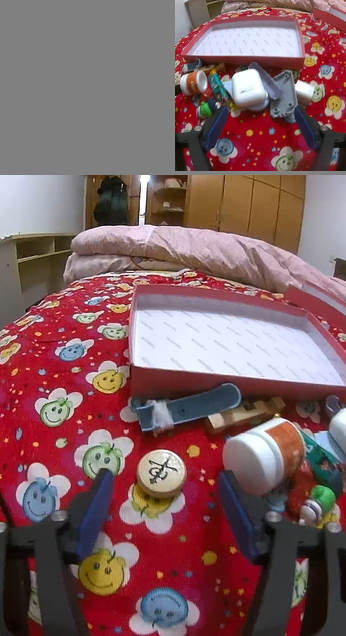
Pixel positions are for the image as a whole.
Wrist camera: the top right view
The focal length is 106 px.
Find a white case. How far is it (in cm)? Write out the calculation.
Location: (247, 88)
Edge pixels: (232, 92), (262, 84)
Size in the image = √((262 − 232)² + (92 − 84)²) = 31 px
Real size ≈ 4.1 cm
Distance = focal length × real size ÷ size in the image = 106 × 4.1 ÷ 31 = 14.0 cm
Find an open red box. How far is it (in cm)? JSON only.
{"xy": [244, 61], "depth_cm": 18.7}
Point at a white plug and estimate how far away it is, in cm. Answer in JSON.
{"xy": [304, 90], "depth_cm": 13.9}
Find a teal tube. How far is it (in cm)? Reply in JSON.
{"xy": [217, 85], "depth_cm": 16.4}
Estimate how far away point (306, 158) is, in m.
0.098
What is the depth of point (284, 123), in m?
0.138
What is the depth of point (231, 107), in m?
0.157
